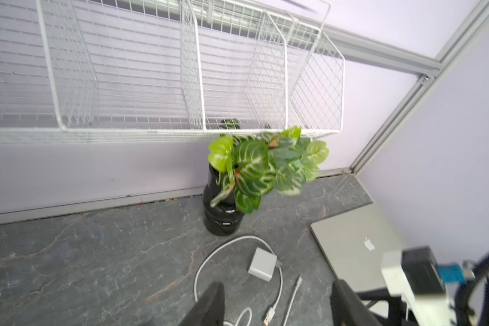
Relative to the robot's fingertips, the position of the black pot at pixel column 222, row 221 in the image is higher.
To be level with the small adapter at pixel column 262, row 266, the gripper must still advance 9.7 inches.
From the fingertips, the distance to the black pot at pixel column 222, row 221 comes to 13.8 inches.
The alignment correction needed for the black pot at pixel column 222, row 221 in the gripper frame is 4.2 inches left and 7.1 inches down.
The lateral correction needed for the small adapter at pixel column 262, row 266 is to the left.
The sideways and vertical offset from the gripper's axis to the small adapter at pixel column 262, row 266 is 0.9 inches left and 10.6 inches down.
